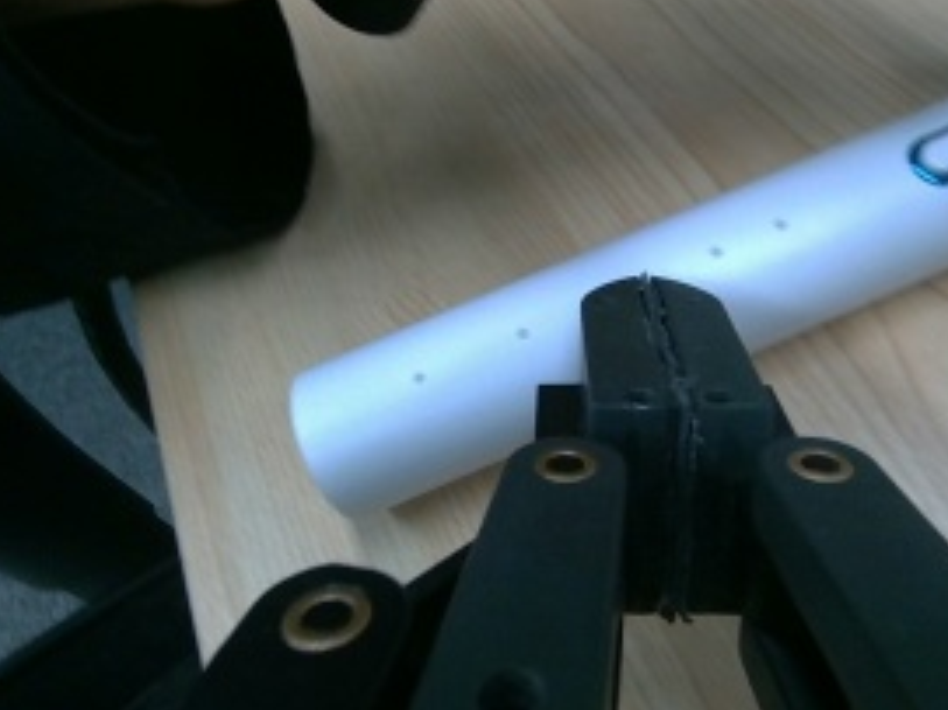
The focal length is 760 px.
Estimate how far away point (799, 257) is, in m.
0.118
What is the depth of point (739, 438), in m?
0.075
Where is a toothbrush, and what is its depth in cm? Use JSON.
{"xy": [918, 197], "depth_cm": 11.7}
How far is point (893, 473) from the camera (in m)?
0.111
